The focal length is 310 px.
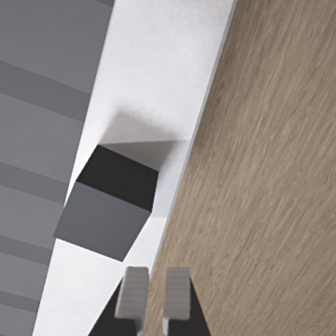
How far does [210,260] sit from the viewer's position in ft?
4.149

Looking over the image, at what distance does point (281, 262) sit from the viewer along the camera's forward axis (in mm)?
1246

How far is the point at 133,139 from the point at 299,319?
1.589 meters

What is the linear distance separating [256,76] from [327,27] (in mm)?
216

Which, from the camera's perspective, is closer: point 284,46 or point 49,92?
point 49,92

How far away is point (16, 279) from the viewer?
228 millimetres

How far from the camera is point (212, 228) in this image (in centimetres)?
117.7

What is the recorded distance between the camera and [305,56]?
0.845m

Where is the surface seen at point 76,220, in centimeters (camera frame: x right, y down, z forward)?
(-4.3, 2.5, 14.8)

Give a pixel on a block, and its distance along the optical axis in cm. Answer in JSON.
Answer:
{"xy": [108, 204], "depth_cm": 14.2}

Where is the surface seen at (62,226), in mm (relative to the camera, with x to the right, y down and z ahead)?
(-51, 28, 151)

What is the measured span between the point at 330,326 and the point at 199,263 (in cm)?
75.5

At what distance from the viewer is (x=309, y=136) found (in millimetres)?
963

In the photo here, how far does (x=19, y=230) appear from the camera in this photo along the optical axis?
20.3cm

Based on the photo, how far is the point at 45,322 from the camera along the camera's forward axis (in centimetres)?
25.3

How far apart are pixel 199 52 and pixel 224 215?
104.5 centimetres
